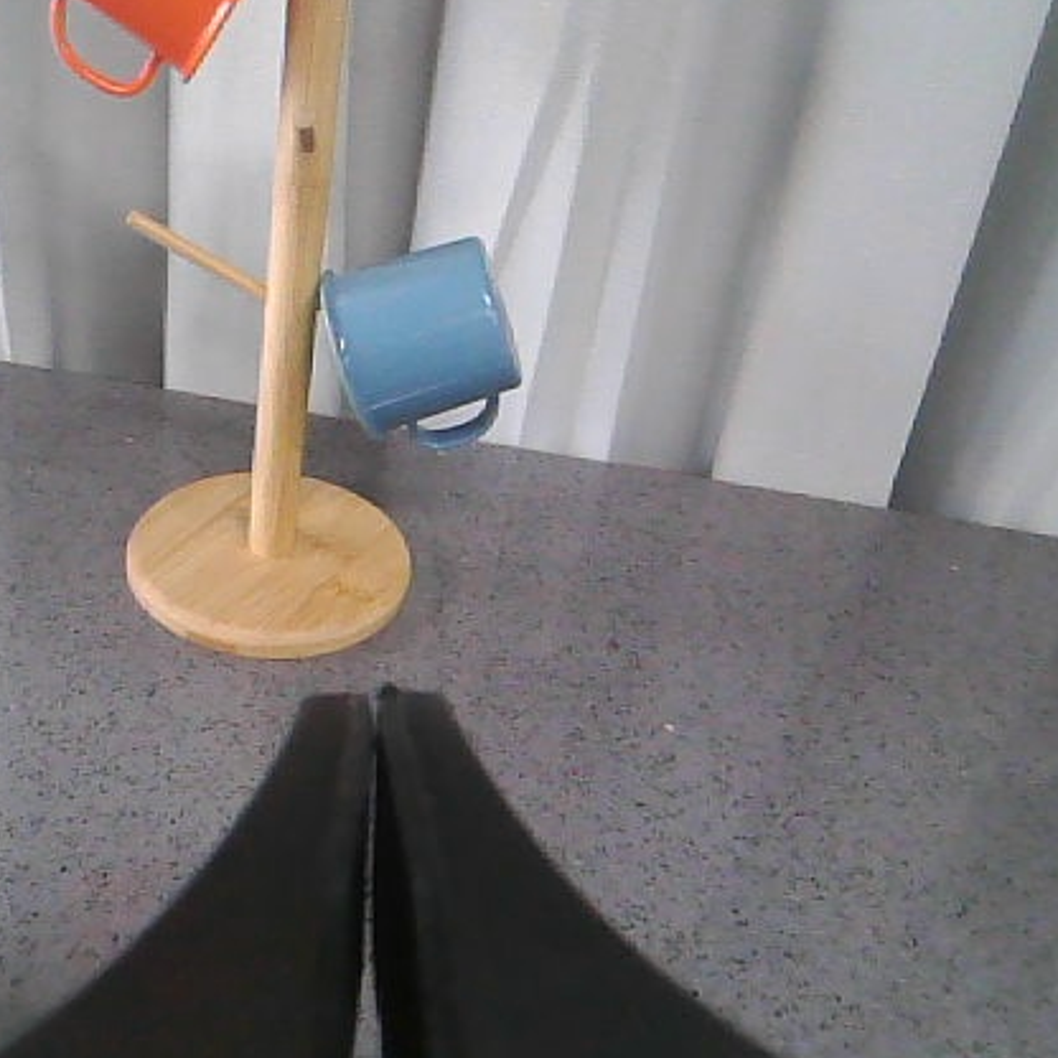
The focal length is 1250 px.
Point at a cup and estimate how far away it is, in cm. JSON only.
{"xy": [418, 326], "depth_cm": 49.1}
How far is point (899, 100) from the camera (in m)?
0.575
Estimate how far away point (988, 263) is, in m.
0.626
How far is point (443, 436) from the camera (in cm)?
56.0
